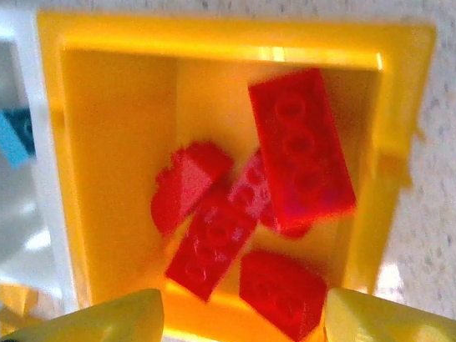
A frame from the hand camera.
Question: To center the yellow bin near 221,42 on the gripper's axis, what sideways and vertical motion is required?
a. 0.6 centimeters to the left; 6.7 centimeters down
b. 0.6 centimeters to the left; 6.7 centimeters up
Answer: b. 0.6 centimeters to the left; 6.7 centimeters up

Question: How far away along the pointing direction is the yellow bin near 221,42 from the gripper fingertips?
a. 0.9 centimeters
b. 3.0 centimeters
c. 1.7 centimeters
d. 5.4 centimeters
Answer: b. 3.0 centimeters

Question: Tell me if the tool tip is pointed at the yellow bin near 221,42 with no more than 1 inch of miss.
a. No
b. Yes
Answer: a. No

